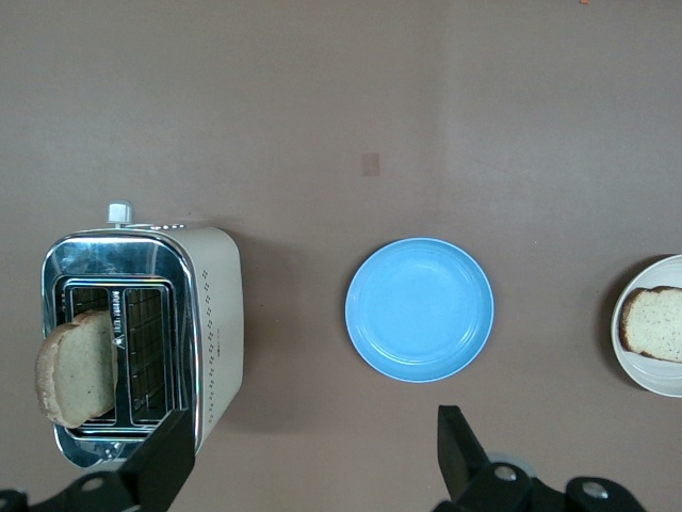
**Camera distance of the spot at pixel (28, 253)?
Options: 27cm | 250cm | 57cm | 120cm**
57cm

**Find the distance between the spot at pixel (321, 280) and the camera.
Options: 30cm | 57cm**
57cm

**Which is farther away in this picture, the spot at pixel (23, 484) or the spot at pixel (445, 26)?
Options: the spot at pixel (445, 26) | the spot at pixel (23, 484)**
the spot at pixel (23, 484)

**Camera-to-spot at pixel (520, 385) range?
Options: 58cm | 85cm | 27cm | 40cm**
58cm

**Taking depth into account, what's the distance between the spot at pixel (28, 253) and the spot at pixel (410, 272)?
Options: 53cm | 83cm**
53cm

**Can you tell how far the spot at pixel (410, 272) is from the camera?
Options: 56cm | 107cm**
56cm

